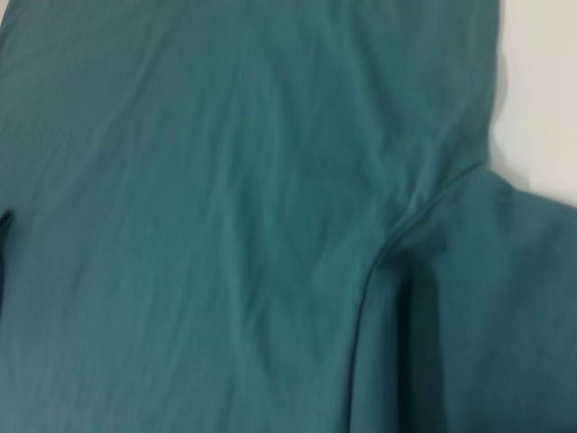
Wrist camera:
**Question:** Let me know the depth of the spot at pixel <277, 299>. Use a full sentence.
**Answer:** The estimated depth of the spot at pixel <277, 299> from the camera is 271 mm.

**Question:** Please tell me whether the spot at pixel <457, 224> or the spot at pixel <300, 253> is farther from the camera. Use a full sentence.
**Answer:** Between the spot at pixel <457, 224> and the spot at pixel <300, 253>, the more distant from the lens is the spot at pixel <300, 253>.

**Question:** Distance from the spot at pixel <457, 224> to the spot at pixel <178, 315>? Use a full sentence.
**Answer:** The distance separating the spot at pixel <178, 315> and the spot at pixel <457, 224> is roughly 160 mm.

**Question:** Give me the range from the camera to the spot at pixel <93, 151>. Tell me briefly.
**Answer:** The depth of the spot at pixel <93, 151> is 413 mm.

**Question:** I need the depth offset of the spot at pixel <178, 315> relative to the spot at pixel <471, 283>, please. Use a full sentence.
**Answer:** The distance from the camera to the spot at pixel <178, 315> exceeds that to the spot at pixel <471, 283> by 80 mm.

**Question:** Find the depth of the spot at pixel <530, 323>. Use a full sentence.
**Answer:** The picture puts the spot at pixel <530, 323> at a depth of 210 mm.

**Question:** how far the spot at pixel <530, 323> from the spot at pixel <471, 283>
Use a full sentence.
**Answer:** Between the spot at pixel <530, 323> and the spot at pixel <471, 283>, the distance is 27 mm.

